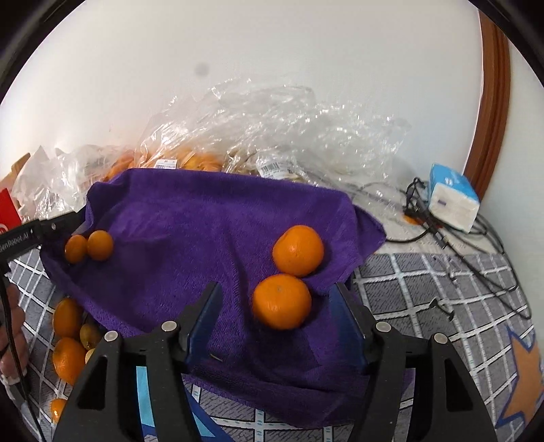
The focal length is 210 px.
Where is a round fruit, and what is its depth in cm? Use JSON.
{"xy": [282, 300], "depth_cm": 12.7}
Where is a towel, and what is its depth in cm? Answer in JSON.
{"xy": [184, 231], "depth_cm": 21.3}
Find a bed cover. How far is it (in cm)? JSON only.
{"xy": [401, 278], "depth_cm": 17.4}
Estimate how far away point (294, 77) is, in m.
0.29
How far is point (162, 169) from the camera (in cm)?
26.3
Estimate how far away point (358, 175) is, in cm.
30.0
